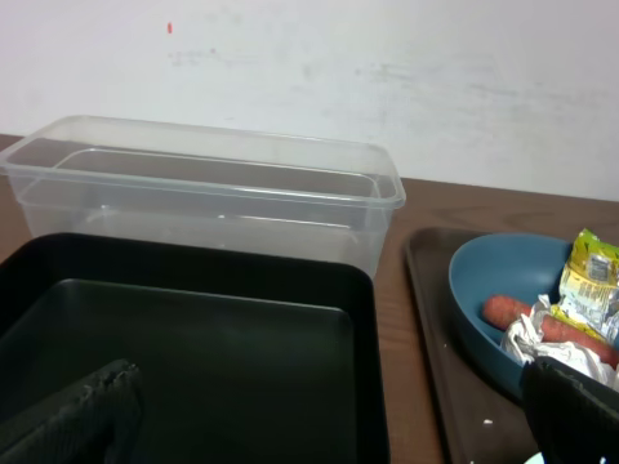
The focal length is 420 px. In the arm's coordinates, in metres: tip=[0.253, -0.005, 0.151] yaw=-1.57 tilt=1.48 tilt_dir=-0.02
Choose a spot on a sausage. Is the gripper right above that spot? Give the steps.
Sausage: pixel (503, 308)
Spot straight below the gripper: below the image
Gap right in the image ≈ 0.161 m
Gap up in the image ≈ 0.194 m
Image right, in the arm's axes = (cos(yaw), sin(yaw)) = (cos(-1.57), sin(-1.57)) = (0.001, -1.000)
Image up, in the arm's axes = (-sin(yaw), cos(yaw)) = (1.000, 0.001)
Move = gap right × image right + gap up × image up = 0.161 × (0.001, -1.000) + 0.194 × (1.000, 0.001) = (0.194, -0.161) m
New position = tip + move = (0.253, -0.005) + (0.194, -0.161) = (0.447, -0.166) m
Distance to move = √(0.194² + (-0.161)²) = 0.252 m
Lined up (within 0.02 m)? 0.252 ≥ 0.02, so no
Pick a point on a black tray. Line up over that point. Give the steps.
Black tray: pixel (243, 328)
Spot straight below the gripper: below the image
Gap right in the image ≈ -0.044 m
Gap up in the image ≈ 0.174 m
Image right, in the arm's axes = (cos(yaw), sin(yaw)) = (cos(-1.57), sin(-1.57)) = (0.001, -1.000)
Image up, in the arm's axes = (-sin(yaw), cos(yaw)) = (1.000, 0.001)
Move = gap right × image right + gap up × image up = -0.044 × (0.001, -1.000) + 0.174 × (1.000, 0.001) = (0.174, 0.044) m
New position = tip + move = (0.253, -0.005) + (0.174, 0.044) = (0.427, 0.039) m
Distance to move = √(0.174² + 0.044²) = 0.179 m
Lined up before the move (within 0.02 m)? 0.179 ≥ 0.02, so no
